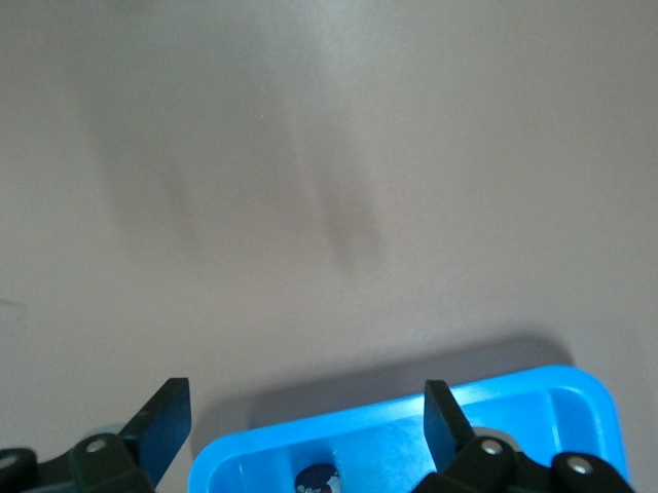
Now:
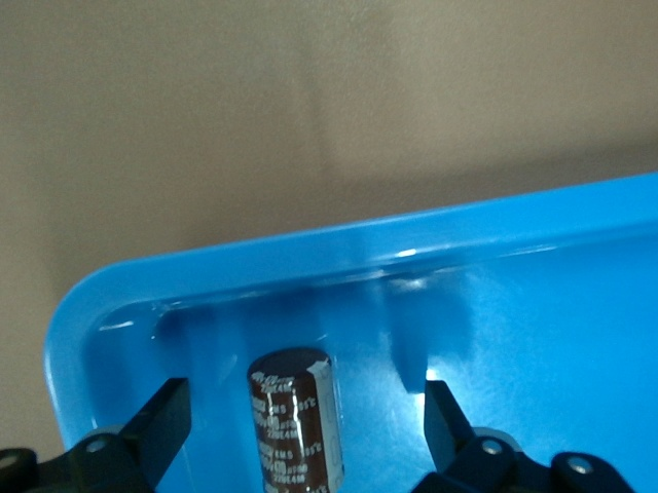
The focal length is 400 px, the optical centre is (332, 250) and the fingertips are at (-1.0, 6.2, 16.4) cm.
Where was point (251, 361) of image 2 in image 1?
[295, 476]
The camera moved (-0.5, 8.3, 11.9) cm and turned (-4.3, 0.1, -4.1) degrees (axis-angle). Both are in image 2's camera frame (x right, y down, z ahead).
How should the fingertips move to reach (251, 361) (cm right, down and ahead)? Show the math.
Same point in image 1: (295, 476)
Lens distortion: small
With the camera's turn undone = (295, 476) rotated by (4.3, -0.1, 4.1) degrees = (281, 435)
Disparity in y = 435 - 361 = 74 px
Pixels from centre = 435 - 250 = 185 px
Depth = (focal length * move down - pixels from centre * move ahead) / disparity = (400 * 8.3 - 185 * 11.9) / 74 = (3320 - 2201.5) / 74 = 1118.5 / 74 = 15.1 cm
Right of the camera = (x - centre x) * depth / focal length = (251 - 332) * 15.1 / 400 = -3.1 cm
Down from the camera = (y - centre y) * depth / focal length = (361 - 250) * 15.1 / 400 = 4.2 cm
Offset = (right, down, depth) - fingertips = (-3.1, 4.2, 15.1) - (-1.0, 6.2, 16.4) = (-2.1, -2.0, -1.3) cm
Between the fingers? no
